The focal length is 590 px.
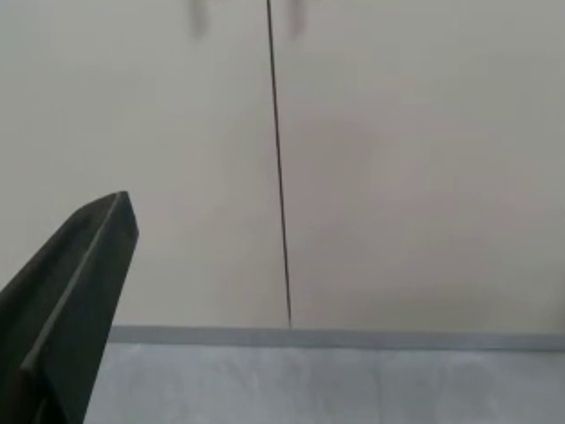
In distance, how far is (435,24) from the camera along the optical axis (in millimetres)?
462

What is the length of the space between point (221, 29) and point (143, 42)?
6.4 centimetres

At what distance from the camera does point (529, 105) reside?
19.89 inches

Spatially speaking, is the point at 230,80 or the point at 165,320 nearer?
the point at 230,80

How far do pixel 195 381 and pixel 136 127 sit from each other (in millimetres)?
383

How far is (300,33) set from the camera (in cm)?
47.3

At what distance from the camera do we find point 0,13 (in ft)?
1.558

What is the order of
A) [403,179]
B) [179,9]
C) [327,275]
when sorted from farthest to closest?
[327,275], [403,179], [179,9]

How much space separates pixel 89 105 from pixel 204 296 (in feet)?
0.860

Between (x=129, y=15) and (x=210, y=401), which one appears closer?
(x=129, y=15)

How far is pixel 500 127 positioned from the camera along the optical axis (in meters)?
0.521

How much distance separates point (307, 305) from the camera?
0.696 m

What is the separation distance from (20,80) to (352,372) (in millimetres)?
525

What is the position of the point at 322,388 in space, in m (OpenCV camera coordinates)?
(0.051, 0.231, 0.764)

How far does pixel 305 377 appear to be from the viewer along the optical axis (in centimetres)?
77.6

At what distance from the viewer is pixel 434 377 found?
76.9 centimetres

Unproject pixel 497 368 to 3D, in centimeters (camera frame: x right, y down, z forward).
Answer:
(28.8, 21.1, 77.4)

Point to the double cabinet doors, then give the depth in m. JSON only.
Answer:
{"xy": [278, 101], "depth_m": 0.516}
